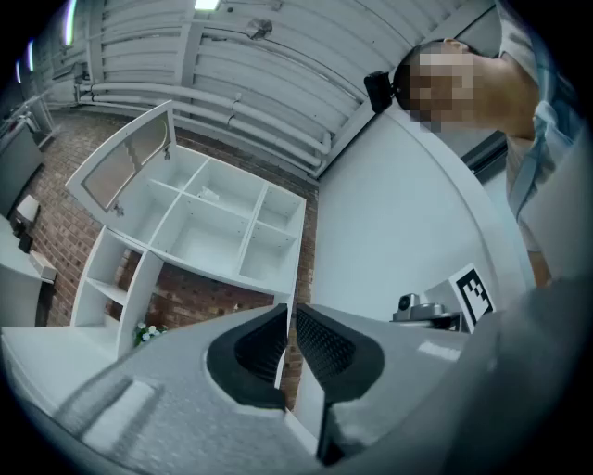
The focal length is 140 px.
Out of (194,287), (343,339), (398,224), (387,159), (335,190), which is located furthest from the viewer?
(335,190)

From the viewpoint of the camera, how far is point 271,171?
1402mm

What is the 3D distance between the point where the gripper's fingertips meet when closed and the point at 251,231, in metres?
0.638

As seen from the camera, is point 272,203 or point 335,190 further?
point 335,190

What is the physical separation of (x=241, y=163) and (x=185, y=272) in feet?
3.575

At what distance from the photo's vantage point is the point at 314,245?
1.280 m

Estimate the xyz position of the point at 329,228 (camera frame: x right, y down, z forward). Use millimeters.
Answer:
(303, -67, 1198)

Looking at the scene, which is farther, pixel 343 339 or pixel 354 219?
pixel 354 219

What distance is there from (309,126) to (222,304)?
6.071ft

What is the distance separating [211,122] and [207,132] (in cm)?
16.7

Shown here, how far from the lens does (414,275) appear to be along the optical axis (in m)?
0.490

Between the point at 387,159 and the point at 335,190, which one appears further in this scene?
the point at 335,190

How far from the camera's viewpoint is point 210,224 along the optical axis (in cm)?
81.5

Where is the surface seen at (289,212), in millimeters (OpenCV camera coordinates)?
(-41, -185, 1092)

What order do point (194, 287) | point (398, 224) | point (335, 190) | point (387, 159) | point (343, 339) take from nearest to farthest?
point (343, 339), point (398, 224), point (194, 287), point (387, 159), point (335, 190)

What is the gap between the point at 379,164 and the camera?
0.868m

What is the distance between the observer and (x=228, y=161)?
3.877 feet

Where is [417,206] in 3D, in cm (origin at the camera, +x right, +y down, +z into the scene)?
(61.4, -15.0, 56.0)

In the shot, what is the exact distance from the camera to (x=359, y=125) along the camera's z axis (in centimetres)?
109.0

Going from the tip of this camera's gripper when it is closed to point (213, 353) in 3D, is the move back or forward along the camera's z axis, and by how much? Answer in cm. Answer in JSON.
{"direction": "back", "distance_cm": 6.8}

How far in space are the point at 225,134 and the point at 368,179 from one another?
1.481 m

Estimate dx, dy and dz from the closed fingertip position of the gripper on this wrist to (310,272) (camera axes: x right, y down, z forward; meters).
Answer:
(0.128, 0.250, 1.042)

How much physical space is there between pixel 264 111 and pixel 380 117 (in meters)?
1.174

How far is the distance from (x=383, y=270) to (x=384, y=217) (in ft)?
1.008

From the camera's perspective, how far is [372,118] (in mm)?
1066

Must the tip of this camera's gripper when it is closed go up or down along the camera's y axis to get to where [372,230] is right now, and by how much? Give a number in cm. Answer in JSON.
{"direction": "up", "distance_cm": 8.8}

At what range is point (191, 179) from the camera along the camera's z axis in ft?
2.075
